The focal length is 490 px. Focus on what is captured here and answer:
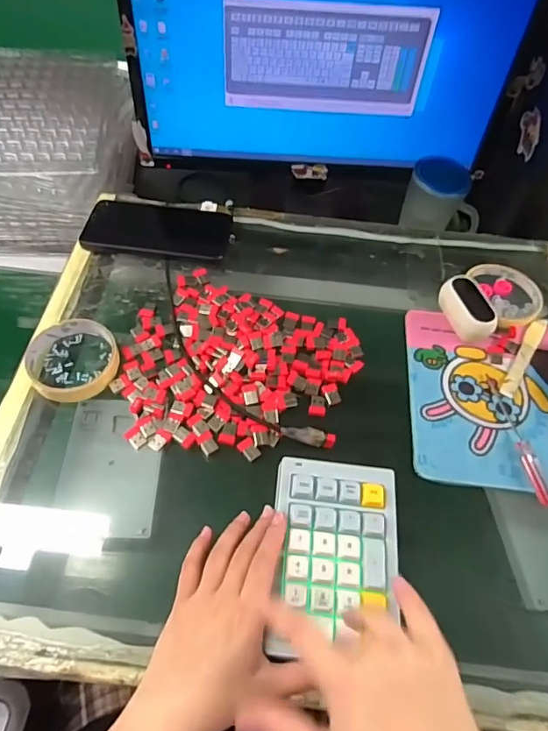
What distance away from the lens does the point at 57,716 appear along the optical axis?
500 millimetres

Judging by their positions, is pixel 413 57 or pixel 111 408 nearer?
pixel 111 408

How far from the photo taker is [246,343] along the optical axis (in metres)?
0.494

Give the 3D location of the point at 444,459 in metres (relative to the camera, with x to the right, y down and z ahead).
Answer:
(0.153, 0.084, 0.449)

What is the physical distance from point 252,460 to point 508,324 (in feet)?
1.025

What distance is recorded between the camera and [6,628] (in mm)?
362

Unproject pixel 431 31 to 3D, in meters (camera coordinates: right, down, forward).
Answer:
(0.189, -0.400, 0.571)

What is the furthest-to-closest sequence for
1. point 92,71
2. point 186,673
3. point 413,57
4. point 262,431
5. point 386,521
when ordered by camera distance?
point 92,71, point 413,57, point 262,431, point 386,521, point 186,673

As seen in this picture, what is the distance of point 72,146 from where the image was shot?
59.9cm

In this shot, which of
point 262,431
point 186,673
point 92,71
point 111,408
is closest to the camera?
point 186,673

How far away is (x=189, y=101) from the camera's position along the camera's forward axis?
64.7cm

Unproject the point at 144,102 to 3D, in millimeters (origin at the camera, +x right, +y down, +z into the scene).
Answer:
(-177, -360, 651)

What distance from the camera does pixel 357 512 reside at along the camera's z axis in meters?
0.394

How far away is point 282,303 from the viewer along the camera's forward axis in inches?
21.08

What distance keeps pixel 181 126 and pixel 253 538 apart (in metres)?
0.567

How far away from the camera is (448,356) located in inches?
20.00

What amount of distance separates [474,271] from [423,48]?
0.933 ft

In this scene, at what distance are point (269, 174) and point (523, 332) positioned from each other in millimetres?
480

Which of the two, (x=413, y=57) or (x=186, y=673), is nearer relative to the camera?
(x=186, y=673)

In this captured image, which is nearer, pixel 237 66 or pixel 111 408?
pixel 111 408

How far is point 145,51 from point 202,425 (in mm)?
482

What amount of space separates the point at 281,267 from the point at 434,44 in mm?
337

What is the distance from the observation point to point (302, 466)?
418mm
